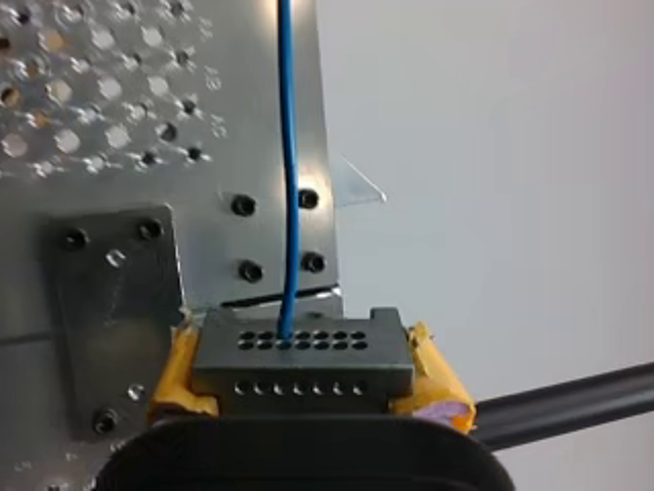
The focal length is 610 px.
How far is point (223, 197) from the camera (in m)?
0.27
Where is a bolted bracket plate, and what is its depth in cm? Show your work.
Position in the image: (111, 260)
Opposite edges: (59, 331), (180, 314)
Span in the image = √((180 - 59)² + (331 - 314)²) = 122 px
Actual span ≈ 5.1 cm
Depth = focal length × actual span / span in the image = 610 × 5.1 / 122 = 25.5 cm
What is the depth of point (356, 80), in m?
0.32
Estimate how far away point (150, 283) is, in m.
0.26
